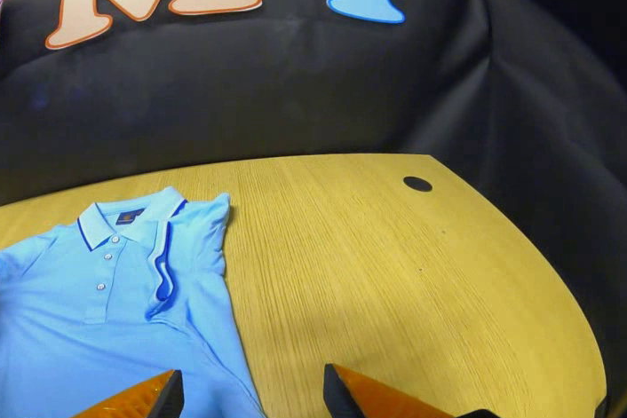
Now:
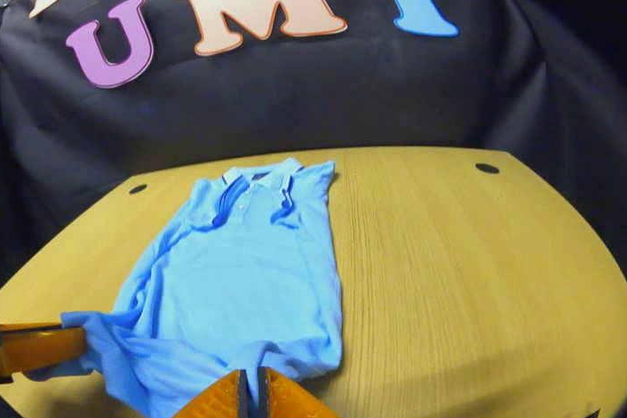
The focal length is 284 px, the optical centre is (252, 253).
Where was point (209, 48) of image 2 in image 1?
[64, 39]
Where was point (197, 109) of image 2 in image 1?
[46, 121]
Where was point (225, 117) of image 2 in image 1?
[80, 129]
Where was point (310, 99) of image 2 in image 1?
[192, 99]
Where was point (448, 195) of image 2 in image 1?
[390, 239]
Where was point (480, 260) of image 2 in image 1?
[450, 349]
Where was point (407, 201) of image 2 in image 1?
[338, 255]
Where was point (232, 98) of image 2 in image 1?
[89, 102]
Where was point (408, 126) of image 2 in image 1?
[319, 131]
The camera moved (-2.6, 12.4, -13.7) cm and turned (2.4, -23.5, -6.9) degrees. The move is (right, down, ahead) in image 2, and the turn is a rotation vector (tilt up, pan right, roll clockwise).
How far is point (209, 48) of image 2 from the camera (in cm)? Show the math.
In image 1: (64, 39)
Lens distortion: too large to triangulate
Depth by eye ≈ 49.3 cm
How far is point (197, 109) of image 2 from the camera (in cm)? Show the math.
In image 1: (46, 121)
Lens distortion: too large to triangulate
Depth by eye ≈ 63.0 cm
